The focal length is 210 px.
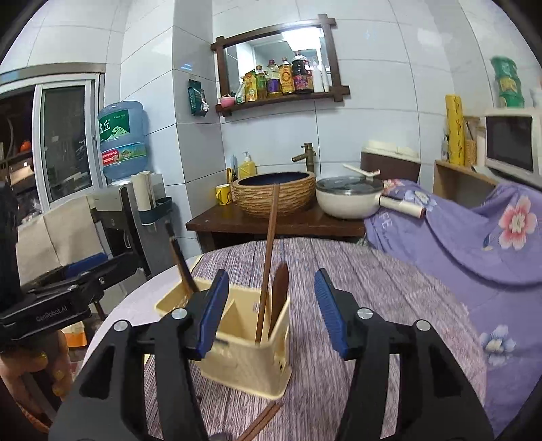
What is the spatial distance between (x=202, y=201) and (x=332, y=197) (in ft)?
2.250

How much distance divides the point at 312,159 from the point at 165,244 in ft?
2.952

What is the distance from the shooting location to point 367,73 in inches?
32.97

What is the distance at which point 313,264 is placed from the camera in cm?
51.6

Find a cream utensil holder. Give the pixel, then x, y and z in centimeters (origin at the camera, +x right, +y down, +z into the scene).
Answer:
(247, 353), at (-2.1, 12.0, 15.8)

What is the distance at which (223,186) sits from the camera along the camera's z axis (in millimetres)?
1160

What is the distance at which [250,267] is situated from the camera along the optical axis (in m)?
0.535

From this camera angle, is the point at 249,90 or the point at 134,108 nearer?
the point at 134,108

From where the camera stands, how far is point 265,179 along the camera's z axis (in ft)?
3.610

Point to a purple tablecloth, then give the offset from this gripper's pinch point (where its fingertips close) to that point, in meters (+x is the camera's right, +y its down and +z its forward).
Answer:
(389,291), offset (0.248, 0.116, 0.238)

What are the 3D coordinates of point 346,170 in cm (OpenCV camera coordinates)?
(41.7, -26.6, 107.6)

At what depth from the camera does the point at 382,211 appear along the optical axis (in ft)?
2.258

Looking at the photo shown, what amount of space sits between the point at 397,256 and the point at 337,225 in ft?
0.815

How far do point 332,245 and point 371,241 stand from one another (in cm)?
18.6

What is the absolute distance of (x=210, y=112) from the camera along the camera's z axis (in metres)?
1.086

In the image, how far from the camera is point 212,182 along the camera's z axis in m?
1.155

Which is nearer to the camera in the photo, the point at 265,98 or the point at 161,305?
the point at 161,305

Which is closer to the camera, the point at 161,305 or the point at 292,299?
the point at 161,305

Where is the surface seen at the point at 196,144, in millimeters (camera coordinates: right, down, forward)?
(-392, -391, 1005)
